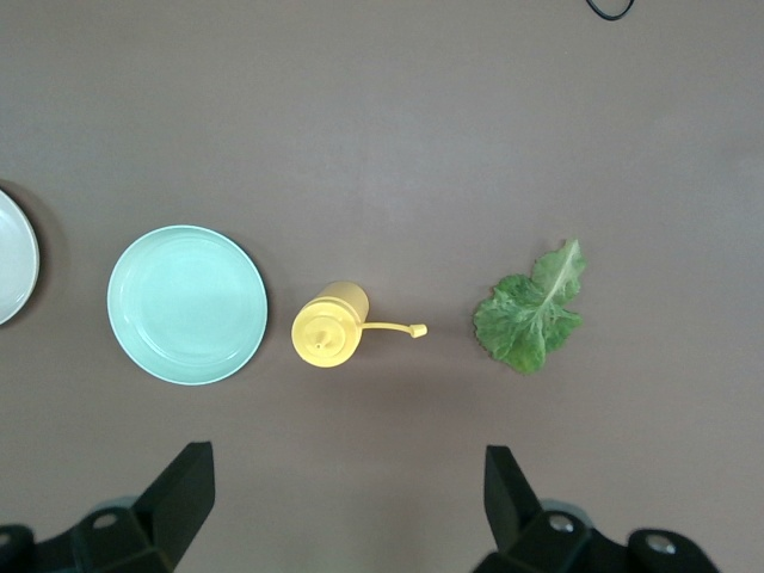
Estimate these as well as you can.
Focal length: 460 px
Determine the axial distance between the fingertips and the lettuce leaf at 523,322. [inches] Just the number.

15.6

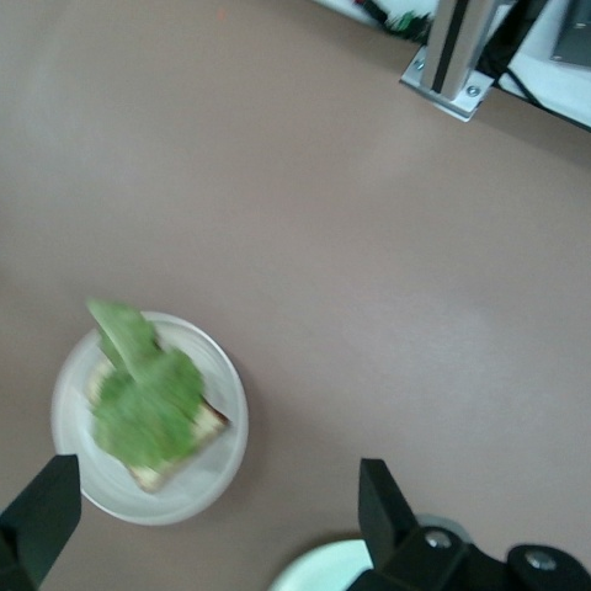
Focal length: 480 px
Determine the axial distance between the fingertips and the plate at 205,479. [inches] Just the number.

11.0

